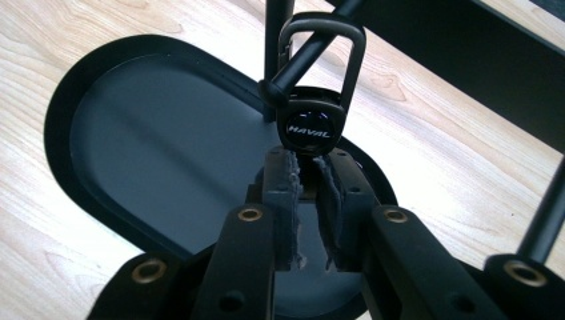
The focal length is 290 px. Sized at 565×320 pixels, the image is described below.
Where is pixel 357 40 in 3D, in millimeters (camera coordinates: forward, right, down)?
(85, 22, -35)

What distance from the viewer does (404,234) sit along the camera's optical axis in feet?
0.22

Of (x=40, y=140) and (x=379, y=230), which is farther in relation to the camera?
(x=40, y=140)

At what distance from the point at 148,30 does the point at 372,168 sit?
237mm

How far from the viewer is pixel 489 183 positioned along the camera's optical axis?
267 mm

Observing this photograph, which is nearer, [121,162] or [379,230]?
[379,230]

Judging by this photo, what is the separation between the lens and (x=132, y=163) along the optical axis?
24.6cm

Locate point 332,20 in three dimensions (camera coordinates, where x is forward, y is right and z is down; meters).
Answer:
(0.083, 0.014, -0.040)

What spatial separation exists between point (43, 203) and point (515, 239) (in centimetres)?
41.0

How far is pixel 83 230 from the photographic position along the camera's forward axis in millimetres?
236

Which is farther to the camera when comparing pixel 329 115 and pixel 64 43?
pixel 64 43

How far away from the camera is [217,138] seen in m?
0.25

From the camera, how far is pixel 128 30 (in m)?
0.27

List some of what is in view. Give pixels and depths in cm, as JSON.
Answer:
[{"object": "black key fob", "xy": [309, 127], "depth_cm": 8.7}]

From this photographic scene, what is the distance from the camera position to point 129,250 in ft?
0.78

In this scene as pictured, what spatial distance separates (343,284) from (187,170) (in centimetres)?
16.4

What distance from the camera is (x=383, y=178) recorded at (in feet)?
0.76

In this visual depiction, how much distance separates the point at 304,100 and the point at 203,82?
19.9 centimetres
